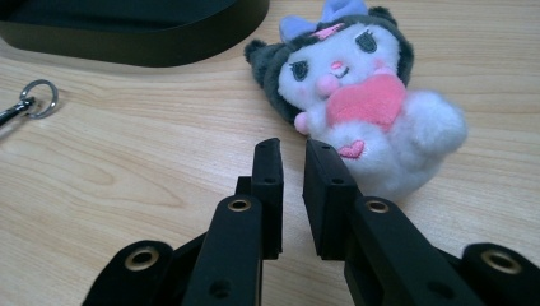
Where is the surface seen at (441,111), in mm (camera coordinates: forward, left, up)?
(86, -54, 13)

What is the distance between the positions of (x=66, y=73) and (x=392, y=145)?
0.26m

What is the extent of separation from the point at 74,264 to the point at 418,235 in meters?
0.15

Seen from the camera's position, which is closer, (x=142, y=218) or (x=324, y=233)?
(x=324, y=233)

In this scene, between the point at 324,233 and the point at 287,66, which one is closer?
the point at 324,233

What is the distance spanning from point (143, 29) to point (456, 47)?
9.80 inches

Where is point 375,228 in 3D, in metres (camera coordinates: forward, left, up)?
(0.062, -0.024, -0.017)

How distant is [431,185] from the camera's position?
0.13 metres

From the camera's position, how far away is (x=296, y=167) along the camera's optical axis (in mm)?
147

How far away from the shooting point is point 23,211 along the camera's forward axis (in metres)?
0.16

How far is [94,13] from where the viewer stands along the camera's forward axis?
0.28 metres

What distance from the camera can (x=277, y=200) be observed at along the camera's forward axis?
76mm

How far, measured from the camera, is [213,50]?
0.684ft

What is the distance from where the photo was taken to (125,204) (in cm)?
14.9

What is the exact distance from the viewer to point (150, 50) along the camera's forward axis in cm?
20.1

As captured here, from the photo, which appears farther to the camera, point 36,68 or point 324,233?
point 36,68

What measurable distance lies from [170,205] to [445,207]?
0.438ft

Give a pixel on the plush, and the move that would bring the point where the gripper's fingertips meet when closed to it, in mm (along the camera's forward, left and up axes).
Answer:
(357, 96), offset (-11, -23, 29)
